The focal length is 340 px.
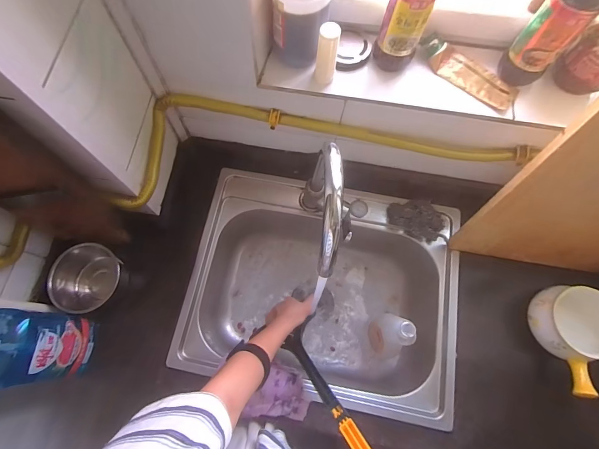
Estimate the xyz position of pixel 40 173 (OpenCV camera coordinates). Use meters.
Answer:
(-0.348, -0.068, 0.426)

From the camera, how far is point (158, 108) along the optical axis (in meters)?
0.582

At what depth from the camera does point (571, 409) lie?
67.8 cm

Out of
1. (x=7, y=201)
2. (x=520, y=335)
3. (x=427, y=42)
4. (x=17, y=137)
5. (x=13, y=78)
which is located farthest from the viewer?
(x=520, y=335)

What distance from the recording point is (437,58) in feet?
1.822

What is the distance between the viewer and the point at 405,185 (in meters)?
0.798

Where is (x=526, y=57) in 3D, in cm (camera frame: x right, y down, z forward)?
(33.0, -24.5, 52.1)

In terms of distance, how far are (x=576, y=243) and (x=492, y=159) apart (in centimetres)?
23.5

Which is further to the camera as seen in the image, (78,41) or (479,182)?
(479,182)

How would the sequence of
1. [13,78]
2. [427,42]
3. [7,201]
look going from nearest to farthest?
[13,78] → [7,201] → [427,42]

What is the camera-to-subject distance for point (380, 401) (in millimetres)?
665

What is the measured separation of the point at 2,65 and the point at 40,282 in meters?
0.483

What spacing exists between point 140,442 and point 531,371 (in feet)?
2.453

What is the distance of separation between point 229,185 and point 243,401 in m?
0.468

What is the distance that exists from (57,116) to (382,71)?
0.469 meters

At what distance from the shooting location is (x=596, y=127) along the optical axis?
0.434 meters

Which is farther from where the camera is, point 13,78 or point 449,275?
point 449,275

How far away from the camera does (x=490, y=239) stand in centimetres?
68.3

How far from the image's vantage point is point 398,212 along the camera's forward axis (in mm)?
730

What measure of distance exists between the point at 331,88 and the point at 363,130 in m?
0.121

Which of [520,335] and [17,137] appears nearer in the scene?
[17,137]

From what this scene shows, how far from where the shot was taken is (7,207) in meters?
0.490

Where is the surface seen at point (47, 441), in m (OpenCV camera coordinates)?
(-0.570, 0.489, 0.717)
